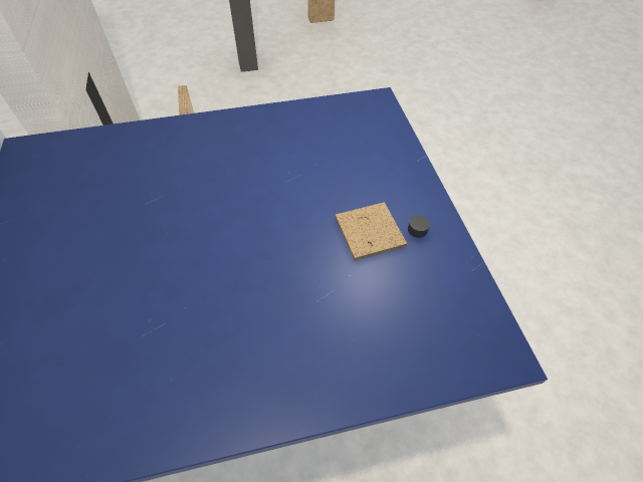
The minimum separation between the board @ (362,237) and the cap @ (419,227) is 23 mm.
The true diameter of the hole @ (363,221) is 32 mm.
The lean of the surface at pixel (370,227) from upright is 85 degrees.
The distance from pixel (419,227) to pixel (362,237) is 135 mm.
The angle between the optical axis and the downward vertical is 36 degrees.
